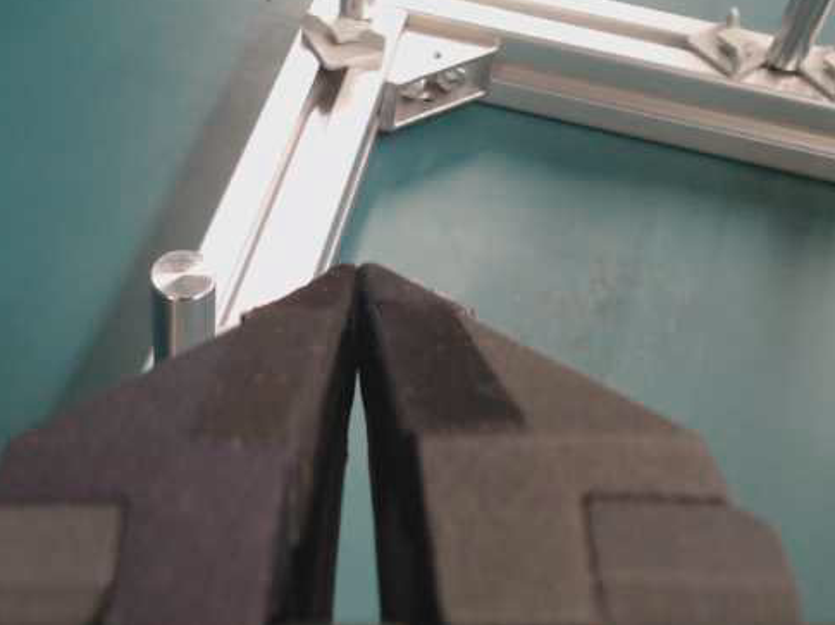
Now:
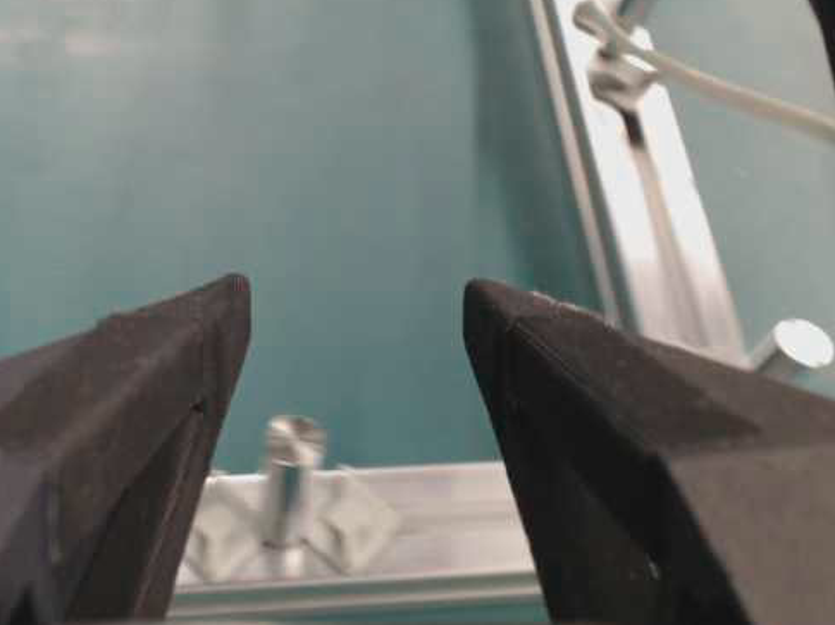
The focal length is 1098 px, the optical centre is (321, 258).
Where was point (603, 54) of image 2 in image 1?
out of view
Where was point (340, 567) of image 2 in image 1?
out of view
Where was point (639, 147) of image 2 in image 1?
out of view
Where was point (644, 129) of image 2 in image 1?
out of view
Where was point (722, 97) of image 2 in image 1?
out of view
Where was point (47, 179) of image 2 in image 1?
out of view
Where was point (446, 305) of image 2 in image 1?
out of view
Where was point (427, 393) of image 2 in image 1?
out of view
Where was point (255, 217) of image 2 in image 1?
out of view
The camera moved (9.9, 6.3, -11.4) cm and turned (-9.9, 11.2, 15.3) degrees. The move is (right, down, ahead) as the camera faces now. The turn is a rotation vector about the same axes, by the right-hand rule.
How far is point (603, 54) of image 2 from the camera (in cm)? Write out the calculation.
Same point in image 1: out of view, so can't triangulate
Depth ≈ 38.2 cm
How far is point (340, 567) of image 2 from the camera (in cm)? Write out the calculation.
Same point in image 1: out of view, so can't triangulate
Depth ≈ 27.4 cm
